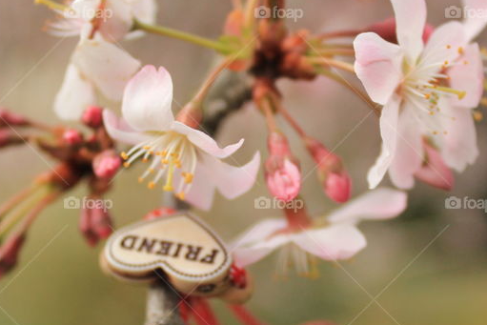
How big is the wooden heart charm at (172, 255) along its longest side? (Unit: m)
0.024
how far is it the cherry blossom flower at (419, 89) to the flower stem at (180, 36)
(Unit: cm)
4.1
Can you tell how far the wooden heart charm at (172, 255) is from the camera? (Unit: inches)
7.3
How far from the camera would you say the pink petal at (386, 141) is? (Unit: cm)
18.1
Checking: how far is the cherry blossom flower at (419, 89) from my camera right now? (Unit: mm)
192
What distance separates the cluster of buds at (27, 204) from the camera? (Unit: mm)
206
